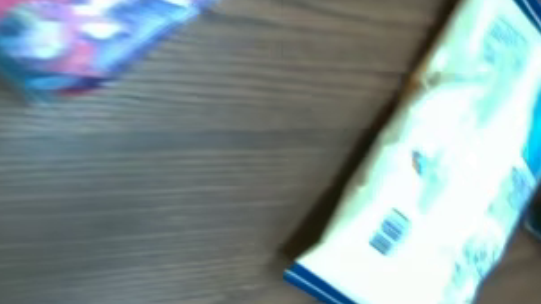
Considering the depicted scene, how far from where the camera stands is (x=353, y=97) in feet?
1.15

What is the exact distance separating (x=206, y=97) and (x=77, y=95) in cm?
6.6

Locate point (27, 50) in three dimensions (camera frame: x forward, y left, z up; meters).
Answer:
(0.218, 0.092, 0.038)

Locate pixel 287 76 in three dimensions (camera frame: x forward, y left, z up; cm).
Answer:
(33.0, -0.9, 4.3)

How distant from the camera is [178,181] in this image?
0.31 m

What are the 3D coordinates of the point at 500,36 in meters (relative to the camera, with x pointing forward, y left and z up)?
(0.363, -0.142, 0.071)

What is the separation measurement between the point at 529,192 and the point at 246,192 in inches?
7.67

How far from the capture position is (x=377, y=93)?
0.36m

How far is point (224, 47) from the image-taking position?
0.31m

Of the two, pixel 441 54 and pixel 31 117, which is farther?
pixel 441 54

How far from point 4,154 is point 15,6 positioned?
8.5cm

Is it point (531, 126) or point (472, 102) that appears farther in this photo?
point (531, 126)

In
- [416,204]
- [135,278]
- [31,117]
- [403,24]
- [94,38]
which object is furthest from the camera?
[403,24]

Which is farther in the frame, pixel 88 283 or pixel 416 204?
pixel 416 204

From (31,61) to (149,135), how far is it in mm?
89

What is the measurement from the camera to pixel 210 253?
31.8 centimetres

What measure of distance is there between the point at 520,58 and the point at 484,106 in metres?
0.04

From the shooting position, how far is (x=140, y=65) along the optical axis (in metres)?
0.29

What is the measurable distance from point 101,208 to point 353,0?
186mm

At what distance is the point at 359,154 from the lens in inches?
14.00

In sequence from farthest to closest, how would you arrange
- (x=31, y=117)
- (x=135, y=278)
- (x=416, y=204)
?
(x=416, y=204) → (x=135, y=278) → (x=31, y=117)

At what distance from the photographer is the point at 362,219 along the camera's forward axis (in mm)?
319

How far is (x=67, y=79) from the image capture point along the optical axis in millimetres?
227
